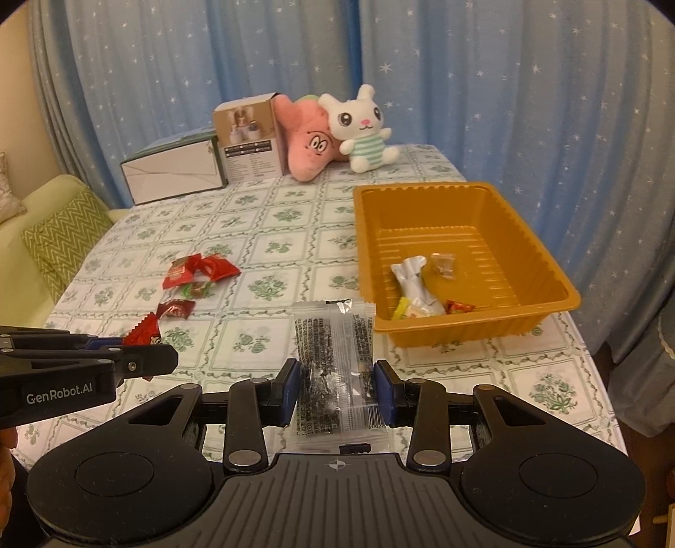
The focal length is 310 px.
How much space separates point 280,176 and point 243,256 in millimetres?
291

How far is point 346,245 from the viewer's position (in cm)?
44.1

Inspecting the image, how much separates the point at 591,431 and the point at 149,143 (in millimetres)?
1453

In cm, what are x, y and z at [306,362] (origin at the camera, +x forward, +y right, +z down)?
(14.1, -1.3, 3.2)

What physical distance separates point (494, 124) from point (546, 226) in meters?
0.378

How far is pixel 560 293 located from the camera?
0.254 meters

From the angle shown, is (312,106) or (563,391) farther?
(312,106)

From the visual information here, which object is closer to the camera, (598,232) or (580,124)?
(580,124)

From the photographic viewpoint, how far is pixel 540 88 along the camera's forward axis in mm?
562

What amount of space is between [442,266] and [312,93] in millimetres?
637

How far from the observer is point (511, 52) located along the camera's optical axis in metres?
0.537

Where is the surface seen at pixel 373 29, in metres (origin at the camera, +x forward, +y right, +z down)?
(0.565, 0.091, -0.635)

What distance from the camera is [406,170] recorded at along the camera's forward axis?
61.9cm

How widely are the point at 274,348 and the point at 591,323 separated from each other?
1.224m

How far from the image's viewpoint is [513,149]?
0.722 m

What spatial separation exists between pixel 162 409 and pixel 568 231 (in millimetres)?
1164

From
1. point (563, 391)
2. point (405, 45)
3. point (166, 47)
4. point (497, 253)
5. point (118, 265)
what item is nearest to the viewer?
point (563, 391)

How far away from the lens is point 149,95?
0.844m

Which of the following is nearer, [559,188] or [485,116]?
[485,116]

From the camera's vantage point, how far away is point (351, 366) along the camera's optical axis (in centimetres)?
13.9

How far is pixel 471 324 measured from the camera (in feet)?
0.795

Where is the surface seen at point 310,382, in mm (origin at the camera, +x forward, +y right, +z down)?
(136, -11, 40)

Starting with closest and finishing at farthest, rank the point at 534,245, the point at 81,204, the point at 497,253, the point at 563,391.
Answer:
1. the point at 563,391
2. the point at 534,245
3. the point at 497,253
4. the point at 81,204
